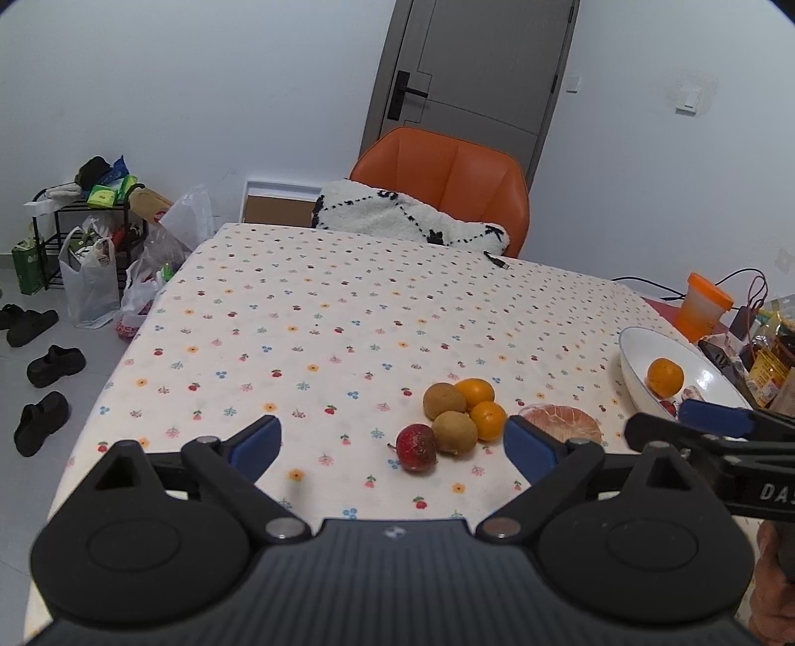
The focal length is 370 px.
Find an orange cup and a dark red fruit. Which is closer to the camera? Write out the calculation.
Orange cup: at (703, 305), depth ≈ 46.3 cm
Dark red fruit: at (416, 446), depth ≈ 18.9 cm
Comparison: 18.9 < 46.3
Closer to the camera: dark red fruit
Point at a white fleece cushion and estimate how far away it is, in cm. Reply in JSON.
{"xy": [408, 216], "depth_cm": 84.7}
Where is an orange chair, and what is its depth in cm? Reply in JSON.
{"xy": [447, 179], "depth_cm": 94.7}
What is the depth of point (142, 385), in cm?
19.6
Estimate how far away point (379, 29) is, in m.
1.209
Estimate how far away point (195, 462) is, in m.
0.079
